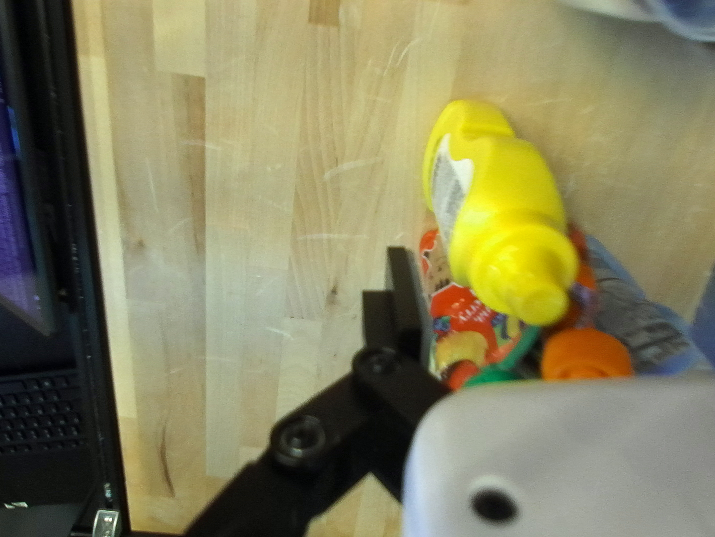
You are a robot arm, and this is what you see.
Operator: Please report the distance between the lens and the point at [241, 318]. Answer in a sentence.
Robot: From the look of it, the point at [241, 318] is 379mm from the camera.
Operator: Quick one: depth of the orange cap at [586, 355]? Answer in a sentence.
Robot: The distance from the camera to the orange cap at [586, 355] comes out to 197mm.
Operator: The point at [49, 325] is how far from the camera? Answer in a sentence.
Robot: Seen from the camera, the point at [49, 325] lies at a depth of 355mm.
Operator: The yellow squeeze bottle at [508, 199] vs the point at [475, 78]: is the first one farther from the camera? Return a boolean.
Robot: False
